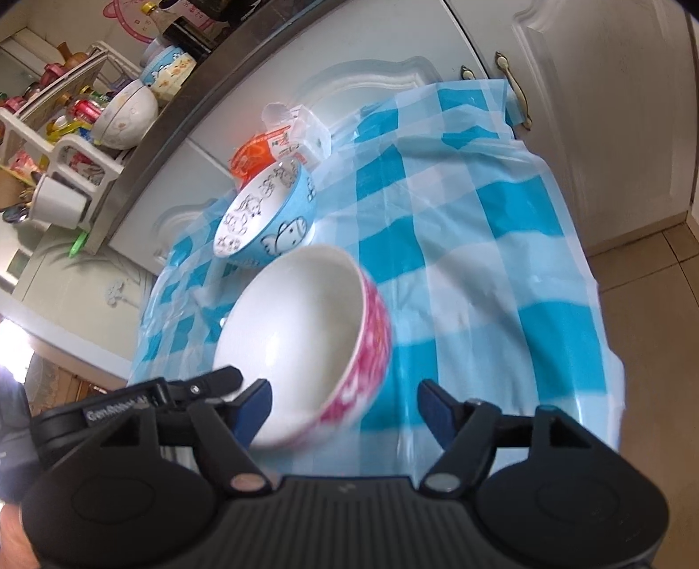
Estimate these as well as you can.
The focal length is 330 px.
Looking at the surface at column 390, row 219 and the surface at column 450, row 329, the camera sits closer to the surface at column 450, row 329.
The estimated distance from the surface at column 186, row 430 to the surface at column 601, row 384 is 17.7cm.
The surface at column 428, row 47 lies at roughly 30.3cm from the camera.
As the crow flies, the surface at column 288, row 217 to the surface at column 428, row 47 is 26.9cm.
distance from the surface at column 496, row 90 to the surface at column 450, row 329 is roughly 30.3cm
